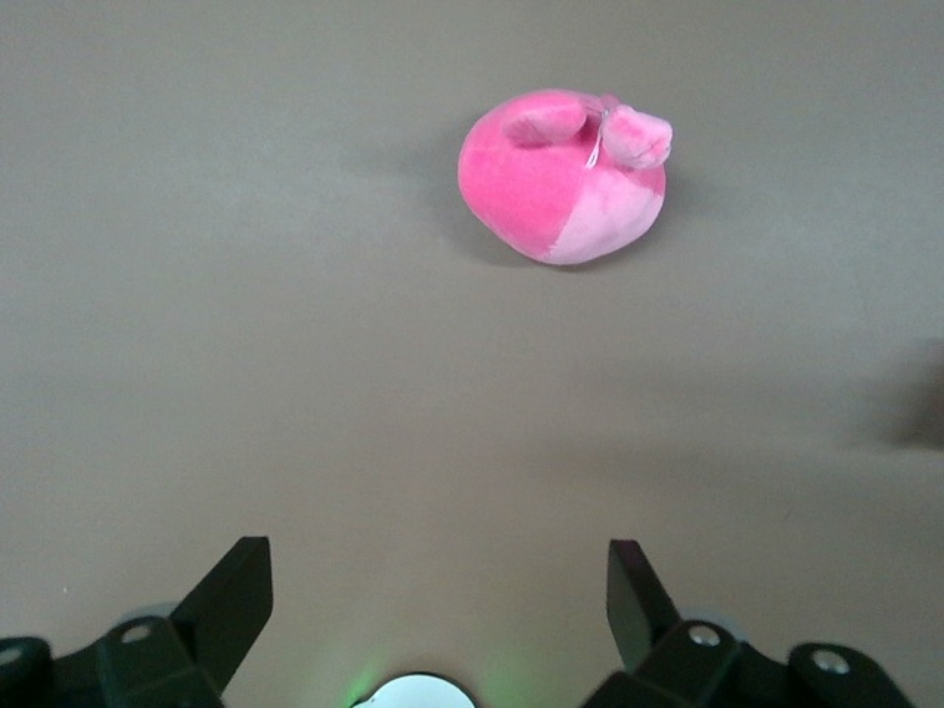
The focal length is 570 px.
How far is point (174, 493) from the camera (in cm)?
66.0
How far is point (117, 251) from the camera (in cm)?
61.8
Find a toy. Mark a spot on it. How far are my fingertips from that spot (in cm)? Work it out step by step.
Where the fingertips would meet: pixel (440, 576), depth: about 16.4 cm
Toy: pixel (562, 173), depth: about 43.8 cm
Ahead = object depth - fingertip depth = 43.8 - 16.4 = 27.4 cm
Right of the fingertips: about 7.7 cm
Down from the fingertips: about -20.6 cm
Total distance = sqrt(ahead^2 + right^2 + down^2) = sqrt(27.4^2 + 7.7^2 + (-20.6)^2) = 35.1 cm
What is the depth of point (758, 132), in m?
0.551
